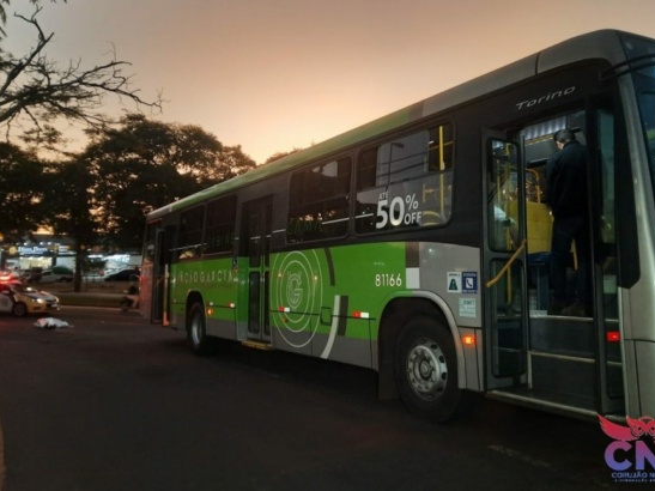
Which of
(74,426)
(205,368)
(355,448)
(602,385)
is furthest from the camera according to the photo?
(205,368)

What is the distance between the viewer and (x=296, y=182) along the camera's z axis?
834 centimetres

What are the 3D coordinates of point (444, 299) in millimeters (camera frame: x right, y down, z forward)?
(1123, 521, 5386)

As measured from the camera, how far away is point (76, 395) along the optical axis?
7672 mm

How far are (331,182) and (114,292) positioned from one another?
3609 centimetres

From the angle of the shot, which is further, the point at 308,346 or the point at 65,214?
the point at 65,214

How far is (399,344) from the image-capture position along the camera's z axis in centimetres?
604

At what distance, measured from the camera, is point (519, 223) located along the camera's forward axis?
523cm

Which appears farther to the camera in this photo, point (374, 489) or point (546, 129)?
point (546, 129)

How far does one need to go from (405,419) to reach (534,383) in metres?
1.65

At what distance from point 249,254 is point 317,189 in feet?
8.10

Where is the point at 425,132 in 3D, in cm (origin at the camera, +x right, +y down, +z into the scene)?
(102, -118, 588)

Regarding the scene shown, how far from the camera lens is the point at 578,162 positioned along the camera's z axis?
15.7ft

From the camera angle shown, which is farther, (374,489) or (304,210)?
(304,210)

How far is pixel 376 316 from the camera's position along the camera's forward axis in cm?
638

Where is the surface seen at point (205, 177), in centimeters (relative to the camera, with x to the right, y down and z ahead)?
(-675, -375, 3168)

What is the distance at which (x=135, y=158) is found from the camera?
99.8 feet

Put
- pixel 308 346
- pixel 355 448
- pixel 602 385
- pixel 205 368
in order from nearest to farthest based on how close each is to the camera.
pixel 602 385 < pixel 355 448 < pixel 308 346 < pixel 205 368

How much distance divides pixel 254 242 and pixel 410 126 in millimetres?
4318

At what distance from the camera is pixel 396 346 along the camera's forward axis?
6.07 m

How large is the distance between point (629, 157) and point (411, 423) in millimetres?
3339

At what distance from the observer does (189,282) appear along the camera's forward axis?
1200cm

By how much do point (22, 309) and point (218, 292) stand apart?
14979 mm
